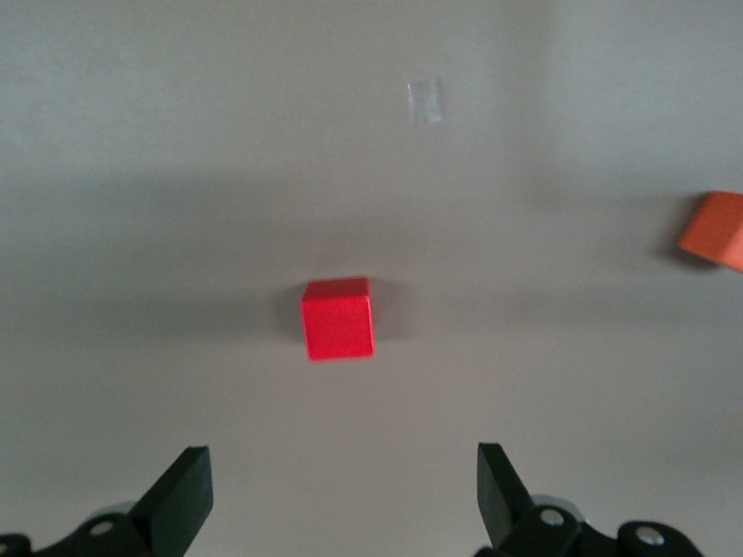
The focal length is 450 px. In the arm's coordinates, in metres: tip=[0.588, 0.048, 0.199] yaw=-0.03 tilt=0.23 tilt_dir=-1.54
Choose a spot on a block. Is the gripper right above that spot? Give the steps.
Block: at (337, 304)
Going straight down, the gripper lands at: (356, 296)
Gap right in the image ≈ -0.014 m
Gap up in the image ≈ -0.003 m
Image right, in the arm's axes = (cos(yaw), sin(yaw)) = (cos(-0.03), sin(-0.03)) = (1.000, -0.030)
Image up, in the arm's axes = (-sin(yaw), cos(yaw)) = (0.030, 1.000)
Move = gap right · image right + gap up · image up = -0.014 · (1.000, -0.030) + (-0.003) · (0.030, 1.000) = (-0.014, -0.003) m
Target = tip + move = (0.588, 0.048) + (-0.014, -0.003) = (0.574, 0.045) m
Length of the move = √((-0.014)² + (-0.003)²) = 0.014 m
Lined up (within 0.02 m)? 0.014 < 0.02, so yes
